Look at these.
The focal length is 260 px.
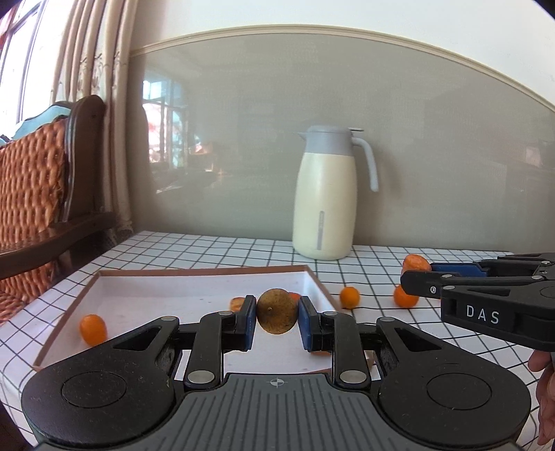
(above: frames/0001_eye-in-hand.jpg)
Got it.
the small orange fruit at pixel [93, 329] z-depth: 9.3 inches.
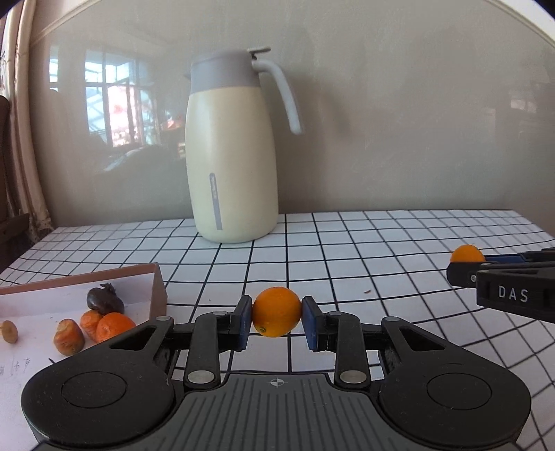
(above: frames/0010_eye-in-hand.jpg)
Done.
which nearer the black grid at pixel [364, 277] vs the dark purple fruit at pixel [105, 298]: The dark purple fruit.
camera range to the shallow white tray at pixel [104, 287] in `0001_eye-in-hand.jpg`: 13.3 inches.
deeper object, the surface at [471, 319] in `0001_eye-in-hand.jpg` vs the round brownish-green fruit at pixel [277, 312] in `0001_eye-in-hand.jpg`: The round brownish-green fruit at pixel [277, 312] in `0001_eye-in-hand.jpg`.
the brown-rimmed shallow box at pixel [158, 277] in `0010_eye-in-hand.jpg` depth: 9.2 inches.
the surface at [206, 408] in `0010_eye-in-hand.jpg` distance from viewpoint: 1.9 inches.
